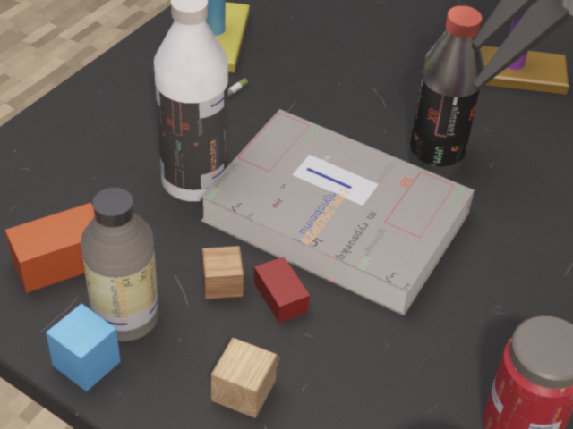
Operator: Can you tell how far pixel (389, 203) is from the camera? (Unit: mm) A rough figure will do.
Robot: 949mm
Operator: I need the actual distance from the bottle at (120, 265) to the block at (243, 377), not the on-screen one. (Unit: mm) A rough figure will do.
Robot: 129mm
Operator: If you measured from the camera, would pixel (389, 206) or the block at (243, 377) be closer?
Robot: the block at (243, 377)
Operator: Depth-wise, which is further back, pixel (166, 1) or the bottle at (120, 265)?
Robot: pixel (166, 1)
